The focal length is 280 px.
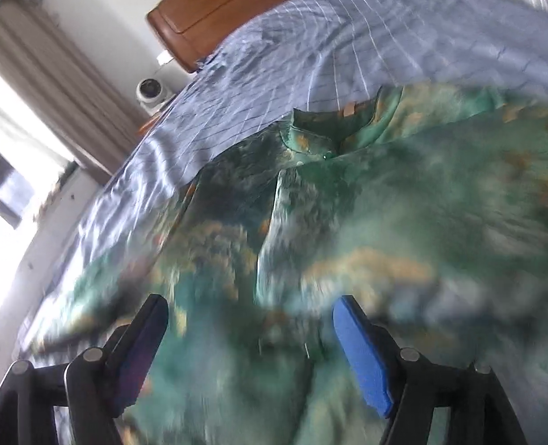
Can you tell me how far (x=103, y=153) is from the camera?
68.63 inches

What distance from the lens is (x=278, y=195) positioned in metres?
0.249

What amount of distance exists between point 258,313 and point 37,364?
584 millimetres

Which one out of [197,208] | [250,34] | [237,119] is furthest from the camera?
[250,34]

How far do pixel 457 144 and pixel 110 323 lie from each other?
43.5 cm

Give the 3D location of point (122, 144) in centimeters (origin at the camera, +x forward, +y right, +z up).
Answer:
(188.1, -119.2, 63.4)

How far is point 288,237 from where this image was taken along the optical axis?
215mm

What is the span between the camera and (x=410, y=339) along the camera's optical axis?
0.136 m

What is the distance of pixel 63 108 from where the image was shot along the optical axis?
145.3 cm

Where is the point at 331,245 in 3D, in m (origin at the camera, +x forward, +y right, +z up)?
(0.192, 0.041, -0.016)

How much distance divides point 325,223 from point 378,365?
0.468ft

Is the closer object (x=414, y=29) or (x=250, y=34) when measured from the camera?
(x=414, y=29)

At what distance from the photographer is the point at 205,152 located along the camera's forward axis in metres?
0.522

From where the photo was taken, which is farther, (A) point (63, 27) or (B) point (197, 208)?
(A) point (63, 27)

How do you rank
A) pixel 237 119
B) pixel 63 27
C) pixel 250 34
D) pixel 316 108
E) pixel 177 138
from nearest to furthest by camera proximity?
pixel 316 108 → pixel 237 119 → pixel 177 138 → pixel 250 34 → pixel 63 27

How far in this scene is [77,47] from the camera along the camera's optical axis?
149.2cm

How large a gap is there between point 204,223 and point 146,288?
10.6 cm

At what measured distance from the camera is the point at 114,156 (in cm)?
181.7

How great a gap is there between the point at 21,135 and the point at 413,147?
272.1 cm

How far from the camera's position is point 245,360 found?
18.3 cm

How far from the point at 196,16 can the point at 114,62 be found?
2.939ft

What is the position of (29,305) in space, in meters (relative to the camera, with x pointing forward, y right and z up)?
(1.187, -1.569, -0.544)

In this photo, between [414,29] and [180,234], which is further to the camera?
[414,29]
